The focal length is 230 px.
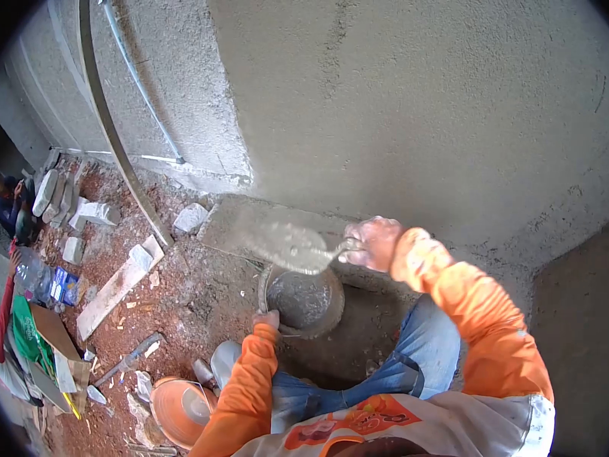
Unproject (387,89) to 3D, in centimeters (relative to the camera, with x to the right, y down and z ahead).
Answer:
(16.3, -28.6, 39.4)

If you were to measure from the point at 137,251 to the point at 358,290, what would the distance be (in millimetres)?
920

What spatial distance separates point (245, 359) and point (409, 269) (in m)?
0.369

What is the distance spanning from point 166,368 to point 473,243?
129.3 centimetres

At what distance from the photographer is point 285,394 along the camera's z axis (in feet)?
1.380

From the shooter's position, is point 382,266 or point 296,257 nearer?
point 382,266

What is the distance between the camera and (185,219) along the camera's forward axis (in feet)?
3.394

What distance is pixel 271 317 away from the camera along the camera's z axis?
1.706 ft

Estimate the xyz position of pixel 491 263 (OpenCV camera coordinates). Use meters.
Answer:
(0.786, 0.142, 0.744)

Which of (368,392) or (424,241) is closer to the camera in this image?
(424,241)

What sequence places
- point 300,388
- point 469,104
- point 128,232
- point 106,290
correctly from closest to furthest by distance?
point 469,104
point 300,388
point 106,290
point 128,232

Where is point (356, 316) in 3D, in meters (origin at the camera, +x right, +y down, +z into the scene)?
(0.176, 0.305, 0.755)

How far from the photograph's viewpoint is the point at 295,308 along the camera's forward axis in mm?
685

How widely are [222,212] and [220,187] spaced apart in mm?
130

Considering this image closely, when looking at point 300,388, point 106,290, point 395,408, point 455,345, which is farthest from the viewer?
point 106,290

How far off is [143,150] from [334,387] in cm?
137.3

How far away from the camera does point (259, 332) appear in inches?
18.88

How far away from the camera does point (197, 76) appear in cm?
51.2

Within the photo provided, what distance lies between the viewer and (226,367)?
44.0 centimetres

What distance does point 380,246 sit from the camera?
30.5cm

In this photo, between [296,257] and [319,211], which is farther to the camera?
[319,211]

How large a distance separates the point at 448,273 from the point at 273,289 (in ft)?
1.763

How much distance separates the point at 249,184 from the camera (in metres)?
0.935
